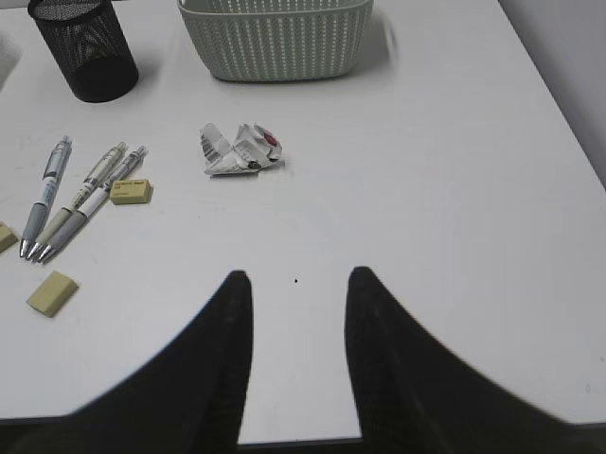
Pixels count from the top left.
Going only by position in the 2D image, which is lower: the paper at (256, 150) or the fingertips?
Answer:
the fingertips
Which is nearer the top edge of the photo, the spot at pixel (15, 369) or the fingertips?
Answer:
the fingertips
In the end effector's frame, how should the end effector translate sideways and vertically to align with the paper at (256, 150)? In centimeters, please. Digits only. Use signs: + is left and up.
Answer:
3.6, -5.7
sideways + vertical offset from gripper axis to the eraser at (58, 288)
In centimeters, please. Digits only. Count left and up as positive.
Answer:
18.4, -13.2
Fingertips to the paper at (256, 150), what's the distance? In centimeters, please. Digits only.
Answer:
32.9
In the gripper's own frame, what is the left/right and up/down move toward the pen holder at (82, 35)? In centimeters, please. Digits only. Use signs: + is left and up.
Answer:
20.5, 3.9
